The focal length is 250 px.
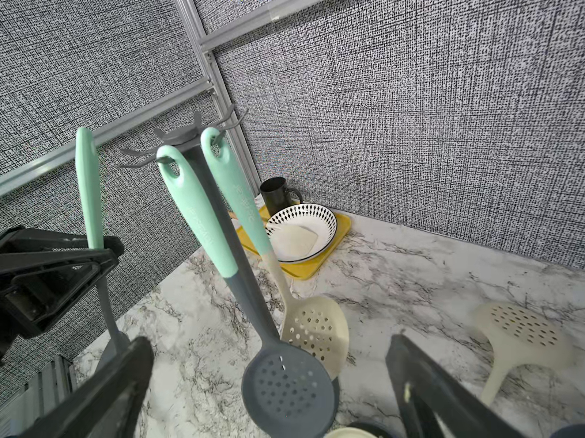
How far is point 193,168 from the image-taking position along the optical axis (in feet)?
0.523

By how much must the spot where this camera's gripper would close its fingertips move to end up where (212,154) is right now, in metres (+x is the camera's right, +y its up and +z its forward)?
(-0.046, 0.089, 0.064)

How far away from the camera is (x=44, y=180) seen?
51.6cm

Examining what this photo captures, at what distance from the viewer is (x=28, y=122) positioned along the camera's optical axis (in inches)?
18.77

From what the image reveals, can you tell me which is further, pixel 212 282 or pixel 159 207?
pixel 159 207

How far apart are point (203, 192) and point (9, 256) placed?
0.527 feet

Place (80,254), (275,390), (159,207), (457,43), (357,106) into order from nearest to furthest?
(80,254), (275,390), (457,43), (357,106), (159,207)

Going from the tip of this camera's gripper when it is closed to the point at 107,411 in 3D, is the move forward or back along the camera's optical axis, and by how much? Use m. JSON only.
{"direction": "back", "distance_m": 0.027}

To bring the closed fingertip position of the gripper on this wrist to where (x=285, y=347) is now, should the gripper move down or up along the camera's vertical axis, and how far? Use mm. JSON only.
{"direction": "down", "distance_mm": 86}

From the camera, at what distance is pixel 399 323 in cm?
45.9

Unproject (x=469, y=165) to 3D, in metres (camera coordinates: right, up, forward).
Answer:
(0.319, 0.092, 0.476)

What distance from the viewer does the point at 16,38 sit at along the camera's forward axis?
0.441 meters

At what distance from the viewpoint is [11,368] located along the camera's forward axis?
54.1cm

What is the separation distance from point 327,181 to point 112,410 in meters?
0.694

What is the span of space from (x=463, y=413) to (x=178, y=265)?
0.873 m

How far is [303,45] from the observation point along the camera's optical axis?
542mm

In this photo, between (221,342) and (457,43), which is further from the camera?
(221,342)

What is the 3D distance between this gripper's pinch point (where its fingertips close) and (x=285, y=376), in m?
0.225

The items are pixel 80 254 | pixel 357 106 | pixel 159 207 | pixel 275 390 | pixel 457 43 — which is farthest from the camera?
pixel 159 207

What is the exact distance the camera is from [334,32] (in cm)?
48.7

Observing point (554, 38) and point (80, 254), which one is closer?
point (80, 254)

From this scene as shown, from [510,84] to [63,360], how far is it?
1.076 metres

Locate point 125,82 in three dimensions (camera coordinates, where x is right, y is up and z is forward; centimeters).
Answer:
(-43.5, 33.1, 59.0)

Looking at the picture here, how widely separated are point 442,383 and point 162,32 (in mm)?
858

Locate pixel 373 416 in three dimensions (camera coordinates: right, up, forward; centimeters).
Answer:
(11.4, -26.2, 36.9)

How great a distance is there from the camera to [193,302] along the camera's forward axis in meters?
0.617

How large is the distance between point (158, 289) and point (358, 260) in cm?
56.1
